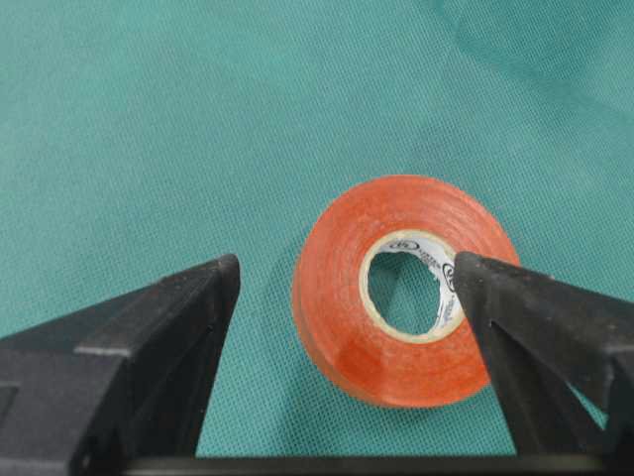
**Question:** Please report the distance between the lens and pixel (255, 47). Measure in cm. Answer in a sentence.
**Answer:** The camera sees pixel (255, 47) at a depth of 23.6 cm.

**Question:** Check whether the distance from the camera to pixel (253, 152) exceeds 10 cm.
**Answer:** Yes.

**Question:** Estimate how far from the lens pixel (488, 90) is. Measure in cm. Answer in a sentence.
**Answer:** The depth of pixel (488, 90) is 24.8 cm.

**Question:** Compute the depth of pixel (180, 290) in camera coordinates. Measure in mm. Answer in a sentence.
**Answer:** Along the camera's viewing axis, pixel (180, 290) is 117 mm out.

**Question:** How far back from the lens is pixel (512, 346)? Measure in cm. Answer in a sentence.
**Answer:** Pixel (512, 346) lies at roughly 13.0 cm from the camera.

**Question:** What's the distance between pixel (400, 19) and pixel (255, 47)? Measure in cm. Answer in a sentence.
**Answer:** The distance separating pixel (400, 19) and pixel (255, 47) is roughly 5.9 cm.

